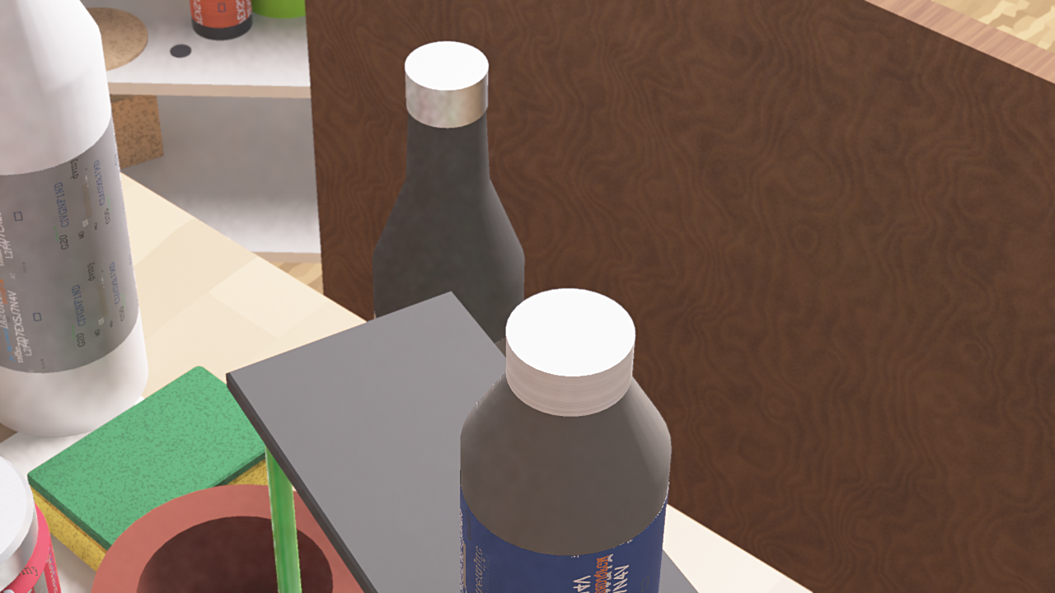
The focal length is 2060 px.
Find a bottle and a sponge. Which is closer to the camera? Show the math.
Bottle: at (564, 459), depth ~ 48.2 cm
Sponge: at (147, 463), depth ~ 87.5 cm
Depths: 48.2 < 87.5
Closer: bottle
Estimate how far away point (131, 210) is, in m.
1.048
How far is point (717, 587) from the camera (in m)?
0.868
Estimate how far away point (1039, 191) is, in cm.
91.8
